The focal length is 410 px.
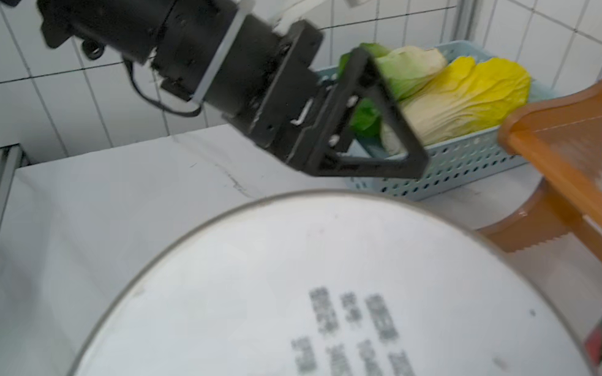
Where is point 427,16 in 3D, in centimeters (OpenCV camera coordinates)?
(22.4, -28.4, 69.5)

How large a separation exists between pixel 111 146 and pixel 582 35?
0.690 meters

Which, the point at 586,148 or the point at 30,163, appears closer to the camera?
the point at 586,148

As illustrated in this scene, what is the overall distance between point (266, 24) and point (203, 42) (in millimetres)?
35

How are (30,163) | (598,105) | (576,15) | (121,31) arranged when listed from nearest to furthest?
(121,31)
(598,105)
(576,15)
(30,163)

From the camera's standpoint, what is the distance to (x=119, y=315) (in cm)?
7.6

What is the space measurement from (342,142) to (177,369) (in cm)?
16.8

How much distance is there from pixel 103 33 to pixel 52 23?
0.077 feet

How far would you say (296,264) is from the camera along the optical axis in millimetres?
85

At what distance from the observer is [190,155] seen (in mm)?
585

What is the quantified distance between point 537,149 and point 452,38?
20.23 inches

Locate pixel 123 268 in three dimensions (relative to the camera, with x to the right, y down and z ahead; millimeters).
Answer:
(-182, 76, 445)

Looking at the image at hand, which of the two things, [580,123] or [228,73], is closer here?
[228,73]

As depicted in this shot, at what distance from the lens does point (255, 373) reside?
6.8cm

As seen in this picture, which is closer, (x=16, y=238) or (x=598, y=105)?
(x=598, y=105)

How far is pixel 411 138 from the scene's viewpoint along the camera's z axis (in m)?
0.225

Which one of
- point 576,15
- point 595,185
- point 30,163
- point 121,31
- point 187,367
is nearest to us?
point 187,367

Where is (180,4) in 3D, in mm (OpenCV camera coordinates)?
(-57, -82, 196)

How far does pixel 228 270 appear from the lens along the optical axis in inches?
3.33

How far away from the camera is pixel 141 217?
0.499 metres

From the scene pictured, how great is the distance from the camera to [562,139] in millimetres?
314

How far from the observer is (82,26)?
19.9 centimetres

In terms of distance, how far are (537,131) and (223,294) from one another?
1.048 ft
